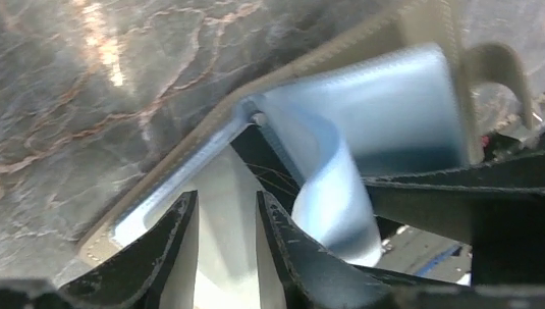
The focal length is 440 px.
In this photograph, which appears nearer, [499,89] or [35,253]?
[35,253]

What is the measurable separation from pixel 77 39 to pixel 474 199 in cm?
14.1

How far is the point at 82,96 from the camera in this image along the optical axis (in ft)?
0.41

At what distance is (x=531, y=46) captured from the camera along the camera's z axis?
0.983 ft

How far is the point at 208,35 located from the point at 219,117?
0.091ft

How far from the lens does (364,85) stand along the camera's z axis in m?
0.15

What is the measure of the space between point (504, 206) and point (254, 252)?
0.09 meters

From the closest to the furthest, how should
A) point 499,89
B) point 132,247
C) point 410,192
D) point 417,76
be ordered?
point 132,247 < point 417,76 < point 410,192 < point 499,89

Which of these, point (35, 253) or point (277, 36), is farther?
point (277, 36)

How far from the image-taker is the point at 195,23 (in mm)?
140

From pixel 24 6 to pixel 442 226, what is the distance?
17.0 cm

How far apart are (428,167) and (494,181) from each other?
0.088 feet

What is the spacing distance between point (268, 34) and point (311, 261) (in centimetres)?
9.7

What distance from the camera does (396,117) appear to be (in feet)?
0.53

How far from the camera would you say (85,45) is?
4.73 inches

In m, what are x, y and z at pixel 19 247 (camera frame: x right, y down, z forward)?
(-0.079, 0.029, 0.132)

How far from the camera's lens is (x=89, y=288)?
69mm

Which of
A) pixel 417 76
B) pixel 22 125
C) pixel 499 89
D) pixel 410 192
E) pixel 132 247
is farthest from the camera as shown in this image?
pixel 499 89

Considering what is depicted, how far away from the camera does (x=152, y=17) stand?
0.13 m

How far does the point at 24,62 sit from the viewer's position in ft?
0.37

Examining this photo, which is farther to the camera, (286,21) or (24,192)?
(286,21)

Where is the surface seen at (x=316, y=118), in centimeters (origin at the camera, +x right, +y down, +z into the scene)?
(1.5, -1.3, 16.0)

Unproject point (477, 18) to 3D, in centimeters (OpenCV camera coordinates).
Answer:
(10.9, -7.3, 24.5)
